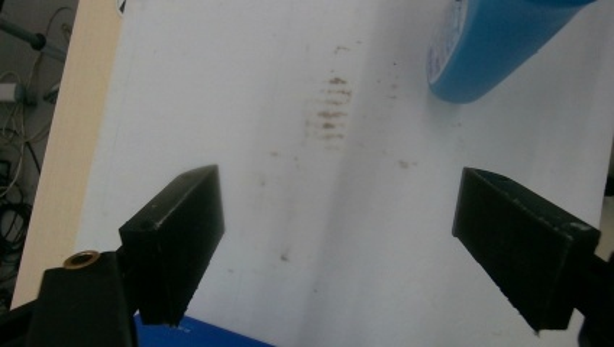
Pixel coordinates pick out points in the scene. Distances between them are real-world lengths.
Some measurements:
the point at (291, 236) to the point at (5, 227) straight line = 163.0cm
the point at (232, 282) depth = 31.3cm
lens-to-point at (70, 253) distance = 37.4cm
depth reading for the point at (322, 18) = 31.8cm
the point at (509, 164) or the point at (5, 227) farther away = the point at (5, 227)
